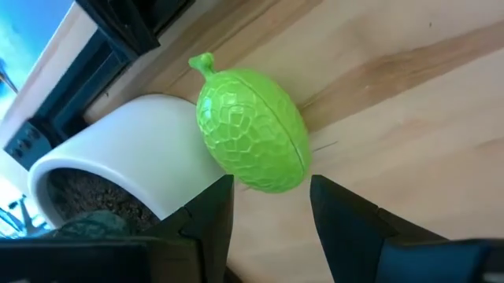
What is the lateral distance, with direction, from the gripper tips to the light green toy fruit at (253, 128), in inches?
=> left: 0.4 in
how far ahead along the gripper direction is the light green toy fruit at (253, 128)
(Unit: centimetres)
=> roughly 1.0 cm
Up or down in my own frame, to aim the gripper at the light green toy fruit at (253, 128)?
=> up
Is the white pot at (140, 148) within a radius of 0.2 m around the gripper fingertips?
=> yes
